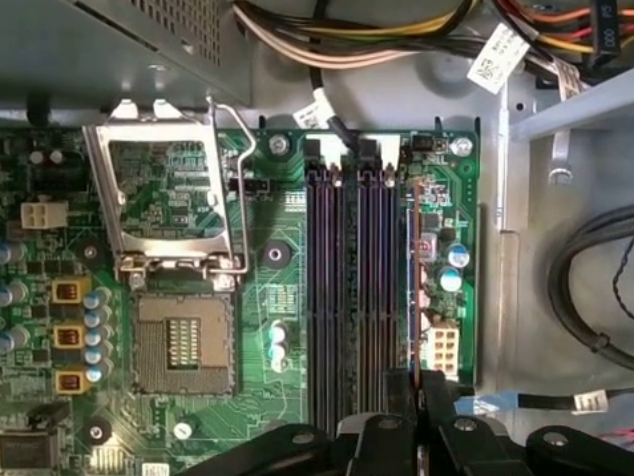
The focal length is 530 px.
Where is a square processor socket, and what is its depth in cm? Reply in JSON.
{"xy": [182, 345], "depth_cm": 21.3}
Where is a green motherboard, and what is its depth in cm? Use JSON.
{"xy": [274, 299], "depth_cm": 21.3}
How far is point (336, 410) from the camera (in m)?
0.211
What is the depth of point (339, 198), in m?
0.205
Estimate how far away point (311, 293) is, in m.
0.207
